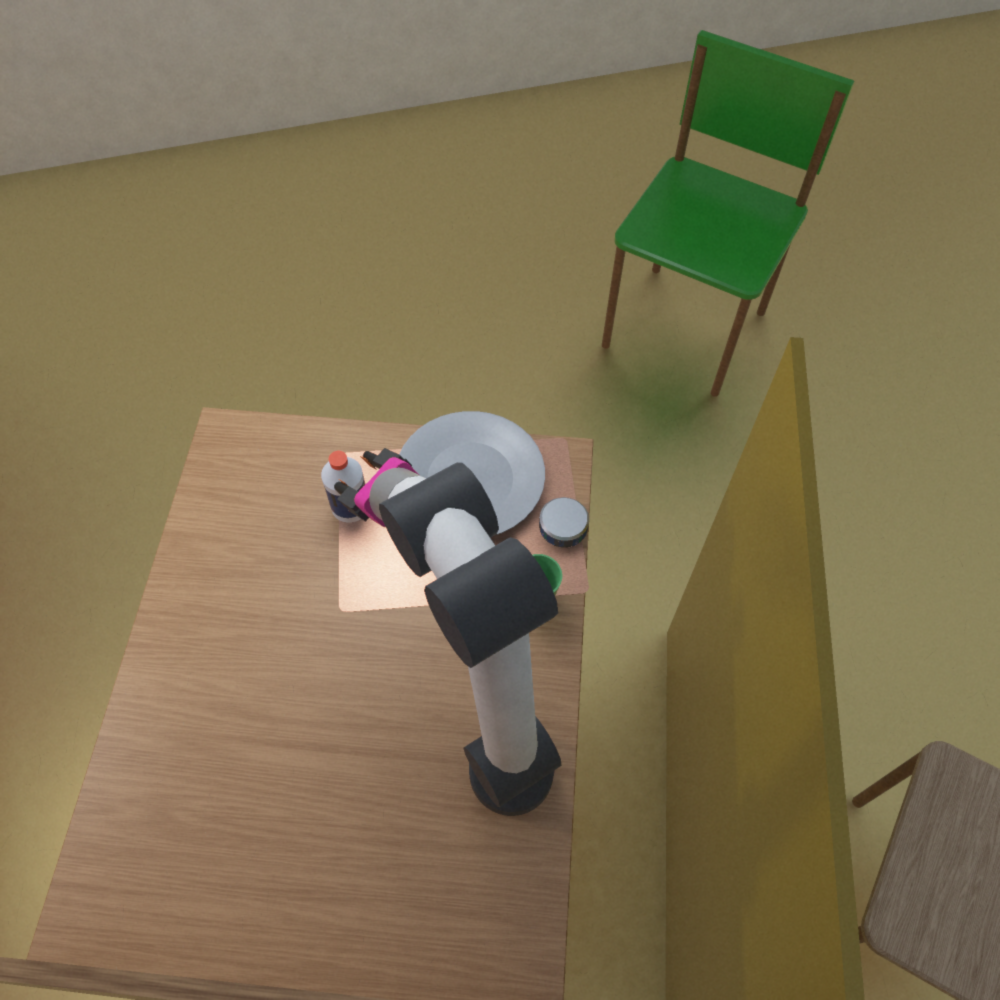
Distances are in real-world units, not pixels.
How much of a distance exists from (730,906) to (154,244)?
2772mm

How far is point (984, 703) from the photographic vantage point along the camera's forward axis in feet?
7.786

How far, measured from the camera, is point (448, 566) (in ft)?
3.189

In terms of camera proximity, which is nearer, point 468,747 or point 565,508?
point 468,747

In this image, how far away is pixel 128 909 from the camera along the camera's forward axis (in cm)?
129.5

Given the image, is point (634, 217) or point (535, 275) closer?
point (634, 217)

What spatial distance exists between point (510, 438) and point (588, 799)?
1030 millimetres

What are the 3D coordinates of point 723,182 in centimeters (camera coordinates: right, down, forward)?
(65.1, -92.5, 269.0)

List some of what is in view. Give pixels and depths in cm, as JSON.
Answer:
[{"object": "can", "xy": [564, 522], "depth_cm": 157.3}]

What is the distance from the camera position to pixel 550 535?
1564 mm

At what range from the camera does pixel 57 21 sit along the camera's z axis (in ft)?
9.733

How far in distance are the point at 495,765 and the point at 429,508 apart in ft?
1.404

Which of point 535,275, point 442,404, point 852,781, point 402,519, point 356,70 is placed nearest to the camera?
point 402,519

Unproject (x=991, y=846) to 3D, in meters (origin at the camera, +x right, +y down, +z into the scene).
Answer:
(0.936, 0.660, 1.757)

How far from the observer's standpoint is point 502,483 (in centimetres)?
164.8

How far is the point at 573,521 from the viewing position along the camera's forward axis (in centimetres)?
157.4

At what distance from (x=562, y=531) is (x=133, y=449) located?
1706 millimetres

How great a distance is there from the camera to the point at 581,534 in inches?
61.61
